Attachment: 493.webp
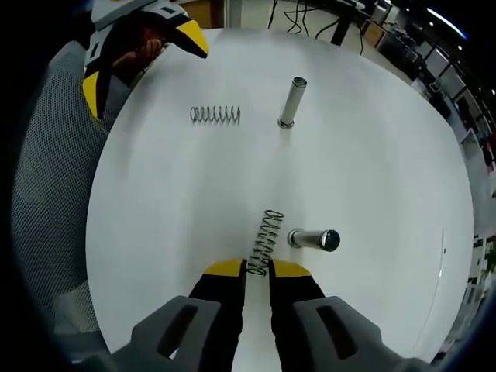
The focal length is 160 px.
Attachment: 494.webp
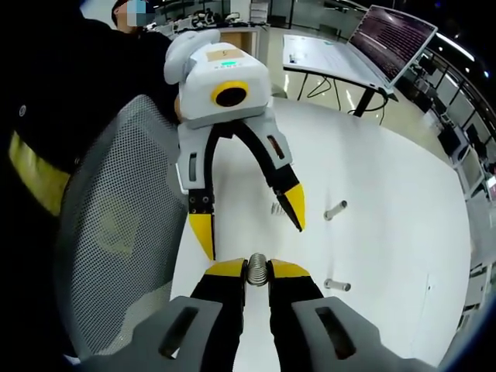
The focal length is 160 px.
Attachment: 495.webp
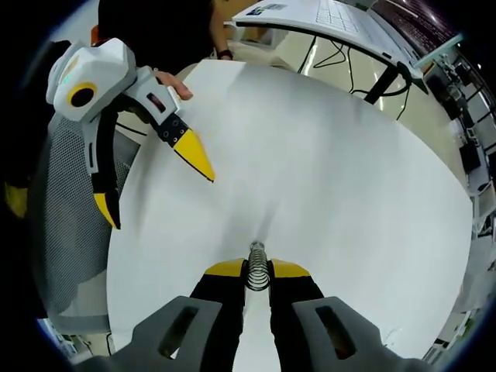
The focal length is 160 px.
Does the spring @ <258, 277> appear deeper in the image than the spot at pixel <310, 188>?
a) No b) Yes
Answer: a)
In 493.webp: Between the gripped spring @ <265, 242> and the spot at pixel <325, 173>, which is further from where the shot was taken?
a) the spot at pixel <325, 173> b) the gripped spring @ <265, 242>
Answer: a)
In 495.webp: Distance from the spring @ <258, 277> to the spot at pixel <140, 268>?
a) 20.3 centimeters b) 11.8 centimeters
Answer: a)
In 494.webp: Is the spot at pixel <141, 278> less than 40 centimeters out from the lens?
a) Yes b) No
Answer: a)
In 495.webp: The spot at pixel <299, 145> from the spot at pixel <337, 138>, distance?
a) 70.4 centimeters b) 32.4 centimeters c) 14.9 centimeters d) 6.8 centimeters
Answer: d)
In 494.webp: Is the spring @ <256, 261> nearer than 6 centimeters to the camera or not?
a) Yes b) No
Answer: b)
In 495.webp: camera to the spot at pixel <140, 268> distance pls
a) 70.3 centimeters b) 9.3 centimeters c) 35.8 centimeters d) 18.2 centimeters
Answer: d)
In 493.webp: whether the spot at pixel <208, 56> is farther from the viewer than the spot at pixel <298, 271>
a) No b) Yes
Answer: b)
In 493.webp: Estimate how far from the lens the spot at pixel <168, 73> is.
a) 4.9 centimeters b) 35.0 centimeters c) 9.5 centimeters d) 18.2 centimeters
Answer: d)
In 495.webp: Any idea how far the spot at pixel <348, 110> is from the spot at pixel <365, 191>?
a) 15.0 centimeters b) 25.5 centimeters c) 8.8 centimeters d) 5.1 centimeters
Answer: a)
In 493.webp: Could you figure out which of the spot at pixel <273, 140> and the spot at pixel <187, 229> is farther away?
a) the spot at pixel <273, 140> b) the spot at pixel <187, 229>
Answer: a)
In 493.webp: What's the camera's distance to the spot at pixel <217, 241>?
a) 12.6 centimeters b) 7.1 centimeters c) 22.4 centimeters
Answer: a)
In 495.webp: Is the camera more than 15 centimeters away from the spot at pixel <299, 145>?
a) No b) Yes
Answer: b)
